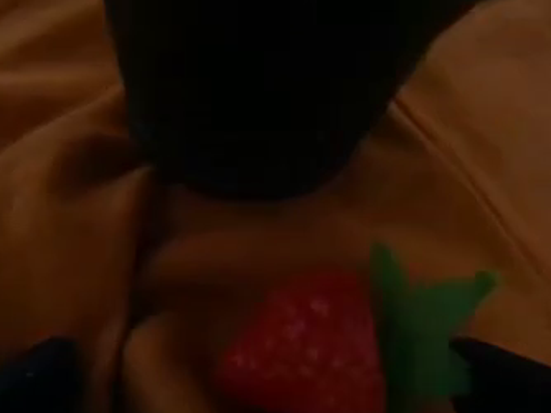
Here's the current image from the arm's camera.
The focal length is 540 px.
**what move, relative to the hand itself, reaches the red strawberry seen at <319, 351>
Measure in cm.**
right 0.9 cm, up 0.8 cm, back 0.9 cm

